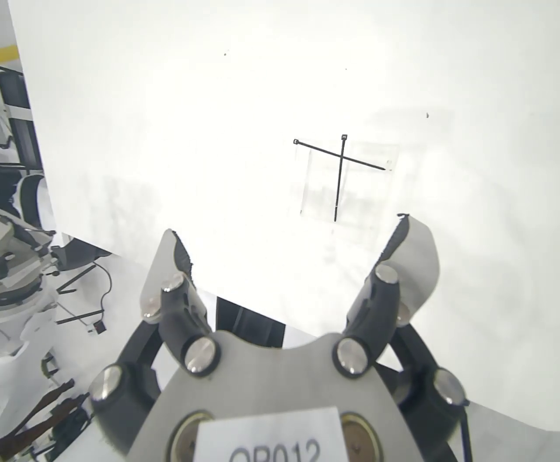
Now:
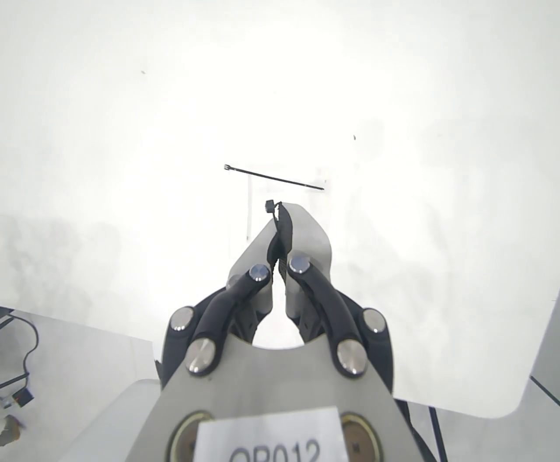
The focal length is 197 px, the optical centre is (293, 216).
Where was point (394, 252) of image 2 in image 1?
[459, 241]
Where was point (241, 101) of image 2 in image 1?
[312, 76]
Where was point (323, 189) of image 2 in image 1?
[384, 169]
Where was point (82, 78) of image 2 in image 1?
[173, 58]
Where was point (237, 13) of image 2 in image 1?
out of view
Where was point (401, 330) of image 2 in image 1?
[453, 323]
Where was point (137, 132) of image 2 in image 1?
[214, 108]
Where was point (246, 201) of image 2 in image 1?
[305, 176]
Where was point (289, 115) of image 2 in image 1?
[360, 90]
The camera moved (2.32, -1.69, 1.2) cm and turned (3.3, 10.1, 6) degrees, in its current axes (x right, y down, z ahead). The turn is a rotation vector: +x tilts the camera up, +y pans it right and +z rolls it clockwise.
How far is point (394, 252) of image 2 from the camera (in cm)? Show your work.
In image 1: (459, 241)
Lens distortion: small
With the camera's turn undone = (459, 241) rotated by (-3.3, -10.1, -6) degrees = (410, 235)
Parallax in y = 235 - 252 = -17 px
Pixels from centre = 235 - 216 = 19 px
Depth = (focal length * move down - pixels from centre * move ahead) / parallax = (197 * (-1.69) - 19 * 1.2) / (-17) = (-332.93 - 22.8) / (-17) = -355.73 / (-17) = 20.9 cm
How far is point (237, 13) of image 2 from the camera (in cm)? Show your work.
In image 1: out of view, so can't triangulate
Depth by eye: about 19.3 cm
